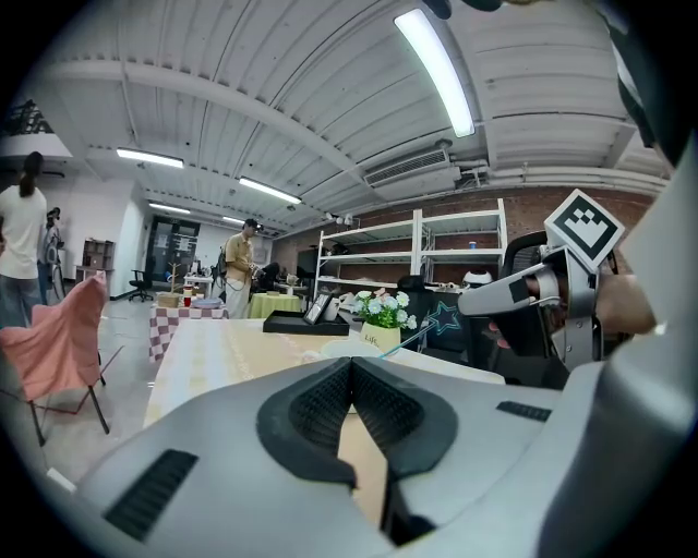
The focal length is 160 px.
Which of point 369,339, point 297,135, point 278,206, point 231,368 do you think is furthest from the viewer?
point 278,206

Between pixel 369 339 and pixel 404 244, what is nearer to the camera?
pixel 369 339

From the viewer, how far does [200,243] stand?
426.2 centimetres

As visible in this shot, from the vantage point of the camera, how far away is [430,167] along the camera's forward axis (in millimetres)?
1801

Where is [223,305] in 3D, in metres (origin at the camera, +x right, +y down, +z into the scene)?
(-1.072, 0.237, 1.198)

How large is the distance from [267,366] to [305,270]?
12.369 ft

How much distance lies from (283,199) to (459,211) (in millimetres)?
3745

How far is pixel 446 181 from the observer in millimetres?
1943

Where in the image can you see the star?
(443, 318)

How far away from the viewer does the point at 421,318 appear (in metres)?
1.457

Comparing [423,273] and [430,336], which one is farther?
[423,273]

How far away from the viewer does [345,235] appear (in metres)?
2.895

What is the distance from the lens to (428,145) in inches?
67.14

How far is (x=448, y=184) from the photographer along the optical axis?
2000mm

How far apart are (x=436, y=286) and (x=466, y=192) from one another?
1.635 meters

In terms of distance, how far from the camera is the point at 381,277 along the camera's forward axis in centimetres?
290.8

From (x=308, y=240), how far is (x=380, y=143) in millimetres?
3376

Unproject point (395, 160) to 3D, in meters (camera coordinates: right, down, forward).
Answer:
(0.701, -1.773, 2.130)
